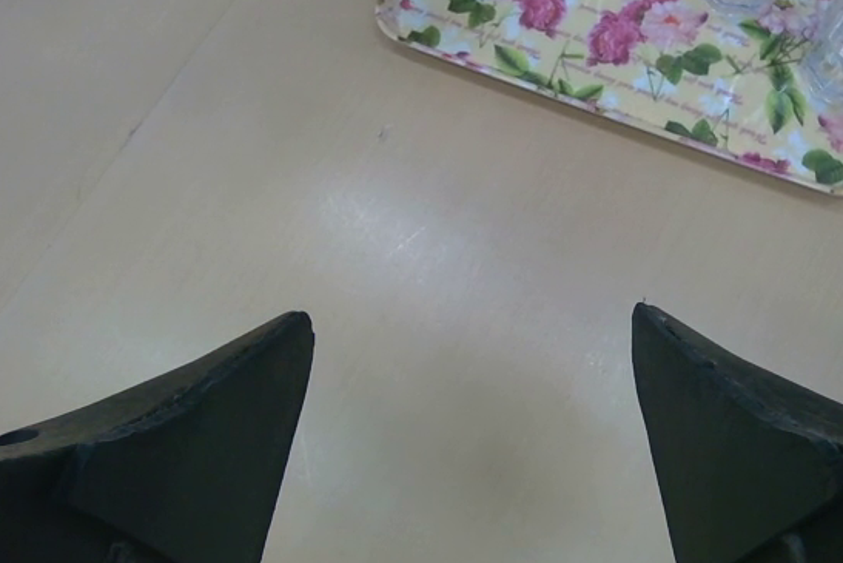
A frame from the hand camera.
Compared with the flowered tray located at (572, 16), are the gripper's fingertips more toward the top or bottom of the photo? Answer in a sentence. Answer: The gripper's fingertips are nearer the bottom of the photo than the flowered tray located at (572, 16).
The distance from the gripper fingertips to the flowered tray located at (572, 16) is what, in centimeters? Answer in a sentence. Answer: The Euclidean distance from the gripper fingertips to the flowered tray is 26.4 cm.
